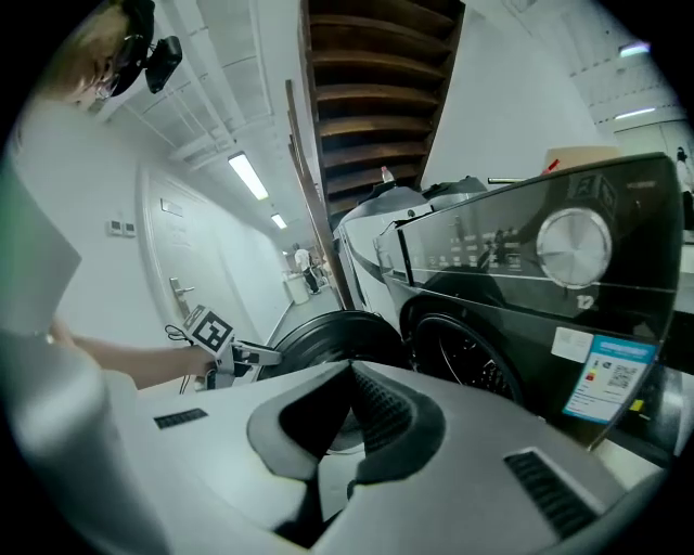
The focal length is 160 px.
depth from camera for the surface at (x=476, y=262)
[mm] It's about 182 millimeters away.
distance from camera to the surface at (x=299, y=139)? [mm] The surface at (x=299, y=139) sits about 1304 millimeters away.
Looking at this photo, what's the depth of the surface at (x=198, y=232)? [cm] The camera is 138.8 centimeters from the surface at (x=198, y=232).
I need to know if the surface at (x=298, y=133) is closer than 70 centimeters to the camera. No
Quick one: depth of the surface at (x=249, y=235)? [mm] Close to 3062 millimeters.
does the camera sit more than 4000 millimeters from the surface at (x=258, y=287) No
